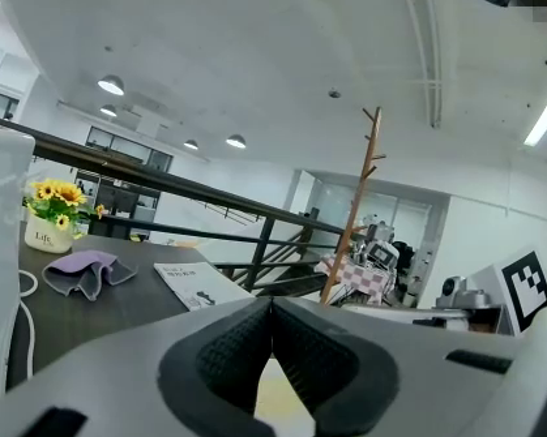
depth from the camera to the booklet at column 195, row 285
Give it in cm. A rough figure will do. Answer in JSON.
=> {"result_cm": 49}
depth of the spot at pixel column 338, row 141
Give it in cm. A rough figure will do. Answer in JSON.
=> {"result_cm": 397}
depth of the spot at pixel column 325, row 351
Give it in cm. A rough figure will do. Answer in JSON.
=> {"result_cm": 7}
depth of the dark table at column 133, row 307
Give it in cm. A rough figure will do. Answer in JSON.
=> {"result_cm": 32}
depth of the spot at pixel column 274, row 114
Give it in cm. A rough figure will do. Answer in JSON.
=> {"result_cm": 435}
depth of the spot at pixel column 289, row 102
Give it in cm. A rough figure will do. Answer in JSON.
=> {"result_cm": 389}
